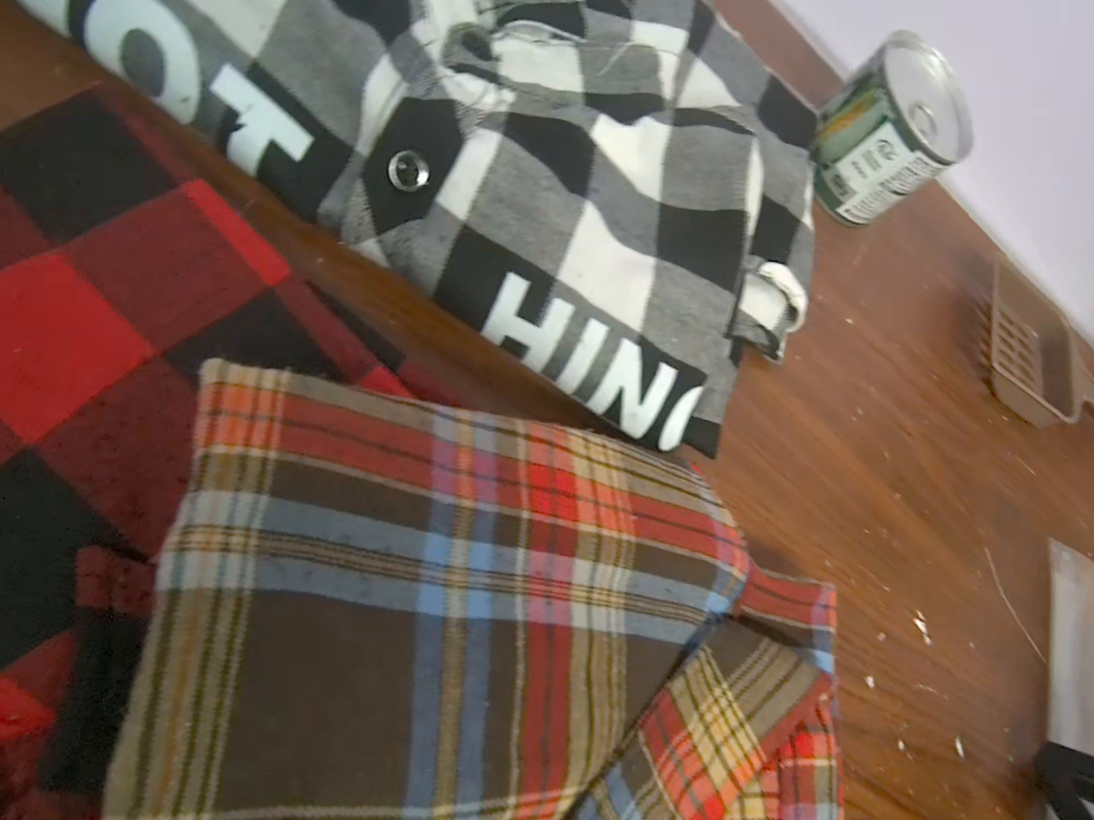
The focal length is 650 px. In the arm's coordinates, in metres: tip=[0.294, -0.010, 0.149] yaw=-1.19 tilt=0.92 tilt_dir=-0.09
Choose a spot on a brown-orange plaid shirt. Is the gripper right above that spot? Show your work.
Brown-orange plaid shirt: at (481, 659)
Going straight down, the gripper lands at: (409, 746)
Offset right in the image ≈ 0.019 m
Offset up in the image ≈ 0.019 m
Image right, in the arm's axes = (cos(yaw), sin(yaw)) = (cos(-1.19), sin(-1.19)) = (0.372, -0.928)
Image up, in the arm's axes = (-sin(yaw), cos(yaw)) = (0.928, 0.372)
Move = offset right × image right + offset up × image up = 0.019 × (0.372, -0.928) + 0.019 × (0.928, 0.372) = (0.025, -0.011) m
New position = tip + move = (0.294, -0.010) + (0.025, -0.011) = (0.319, -0.021) m
Length of the move = √(0.025² + (-0.011)²) = 0.027 m
Lined up (within 0.02 m)? 0.027 ≥ 0.02, so no
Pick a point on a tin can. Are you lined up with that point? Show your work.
Tin can: at (892, 124)
Going straight down, the gripper lands at: (409, 746)
Offset right in the image ≈ 0.228 m
Offset up in the image ≈ 0.263 m
Image right, in the arm's axes = (cos(yaw), sin(yaw)) = (cos(-1.19), sin(-1.19)) = (0.372, -0.928)
Image up, in the arm's axes = (-sin(yaw), cos(yaw)) = (0.928, 0.372)
Move = offset right × image right + offset up × image up = 0.228 × (0.372, -0.928) + 0.263 × (0.928, 0.372) = (0.329, -0.114) m
New position = tip + move = (0.294, -0.010) + (0.329, -0.114) = (0.623, -0.124) m
Length of the move = √(0.329² + (-0.114)²) = 0.348 m
Lined up (within 0.02 m)? 0.348 ≥ 0.02, so no
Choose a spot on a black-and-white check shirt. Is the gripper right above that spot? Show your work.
Black-and-white check shirt: at (429, 37)
Going straight down, the gripper lands at: (409, 746)
Offset right in the image ≈ -0.003 m
Offset up in the image ≈ 0.225 m
Image right, in the arm's axes = (cos(yaw), sin(yaw)) = (cos(-1.19), sin(-1.19)) = (0.372, -0.928)
Image up, in the arm's axes = (-sin(yaw), cos(yaw)) = (0.928, 0.372)
Move = offset right × image right + offset up × image up = -0.003 × (0.372, -0.928) + 0.225 × (0.928, 0.372) = (0.208, 0.086) m
New position = tip + move = (0.294, -0.010) + (0.208, 0.086) = (0.502, 0.076) m
Length of the move = √(0.208² + 0.086²) = 0.225 m
Lined up (within 0.02 m)? 0.225 ≥ 0.02, so no
